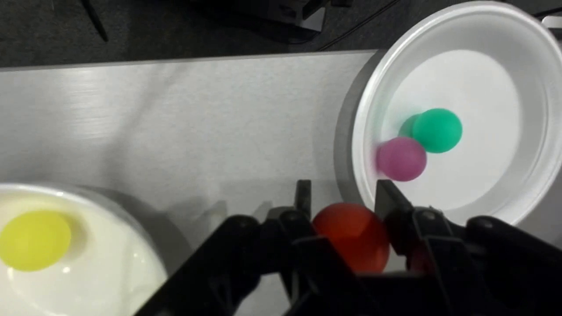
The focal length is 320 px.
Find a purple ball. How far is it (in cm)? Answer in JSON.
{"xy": [401, 159], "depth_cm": 26.9}
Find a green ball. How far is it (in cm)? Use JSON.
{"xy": [437, 131], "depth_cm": 27.5}
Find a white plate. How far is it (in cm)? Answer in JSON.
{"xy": [478, 97], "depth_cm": 31.0}
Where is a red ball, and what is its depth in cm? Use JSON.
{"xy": [355, 238], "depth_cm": 14.9}
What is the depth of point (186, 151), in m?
0.266
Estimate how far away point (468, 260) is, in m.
0.093
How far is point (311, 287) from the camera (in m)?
0.085
